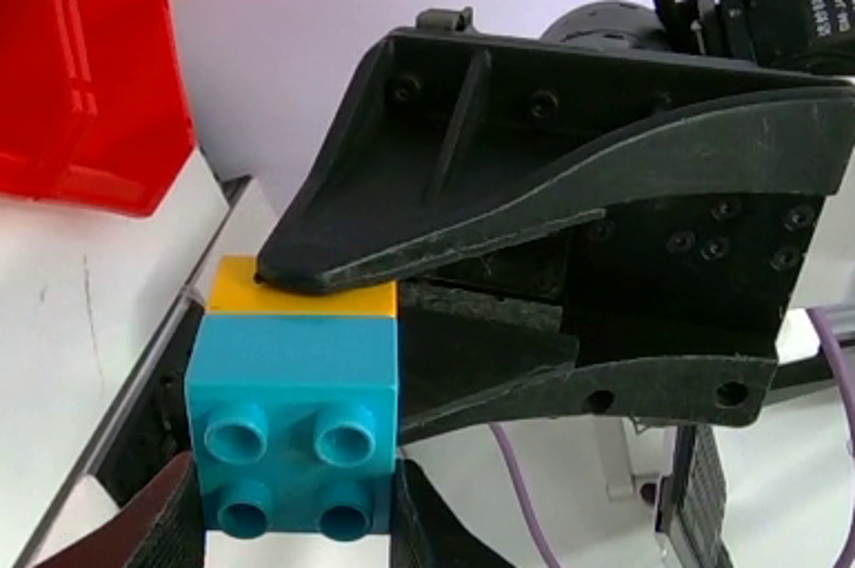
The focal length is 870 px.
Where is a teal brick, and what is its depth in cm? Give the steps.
Position in the image: (292, 422)
Edges: (289, 530), (294, 315)
Size in pixels = √((294 - 289)² + (530 - 315)²) = 215 px
Real size ≈ 3.4 cm
Distance from the camera = focal length × real size / size in pixels = 870 × 3.4 / 215 = 13.8 cm
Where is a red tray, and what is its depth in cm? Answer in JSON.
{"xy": [81, 94], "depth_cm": 51.4}
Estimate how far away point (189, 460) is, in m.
0.14
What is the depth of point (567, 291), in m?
0.21
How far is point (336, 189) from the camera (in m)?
0.16
